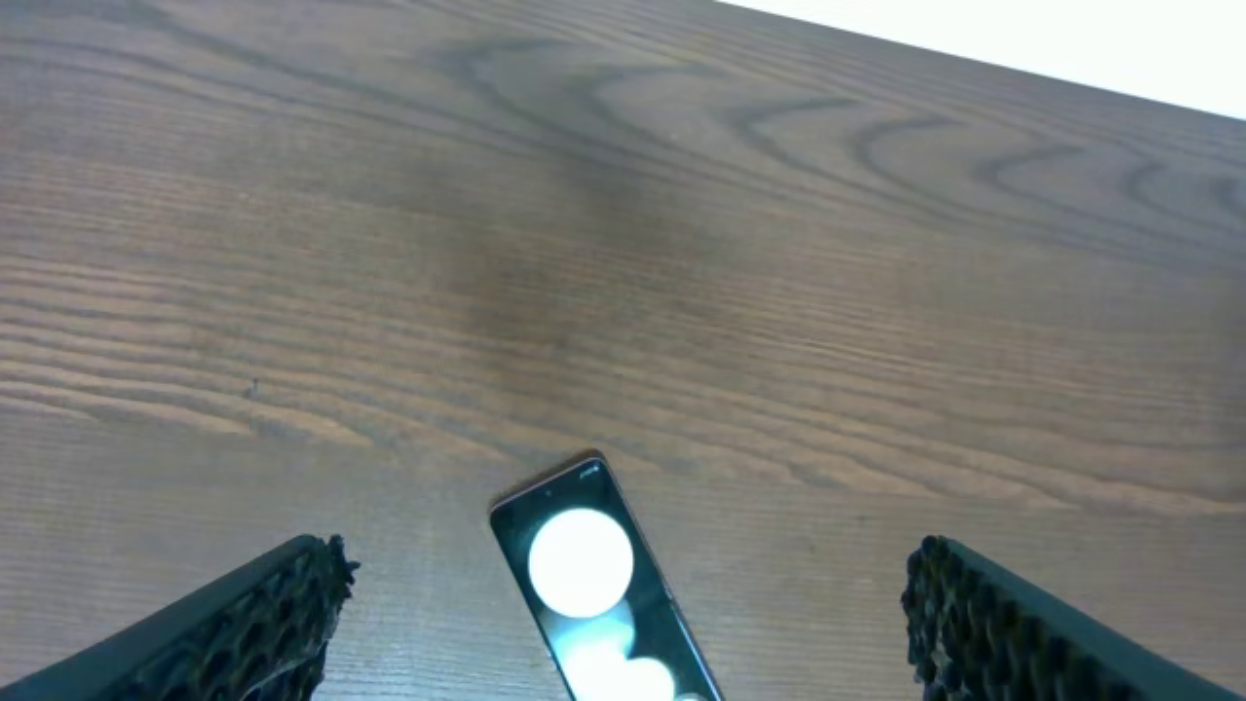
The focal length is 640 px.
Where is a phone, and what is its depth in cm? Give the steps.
Position in the image: (612, 624)
Opposite edges: (541, 631), (660, 572)
Size in the image = √((660 − 541)² + (631 − 572)²) = 133 px
True size ≈ 6.9 cm
Distance = focal length × true size / size in the image = 640 × 6.9 / 133 = 33.2 cm
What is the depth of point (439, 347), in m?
0.362
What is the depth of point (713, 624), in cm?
35.0
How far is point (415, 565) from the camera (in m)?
0.328
